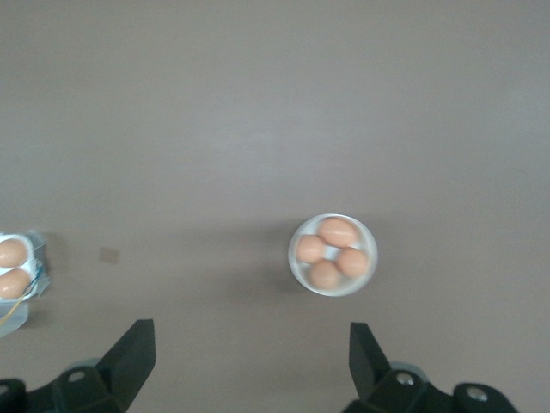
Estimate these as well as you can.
The 3D distance between the spot at (19, 244) and the spot at (408, 254) comes to 58 cm.
A string stretched from the spot at (136, 95) to the spot at (337, 150) would measure 31 cm.
The distance from the spot at (430, 135) to the spot at (420, 291) is 24 cm.
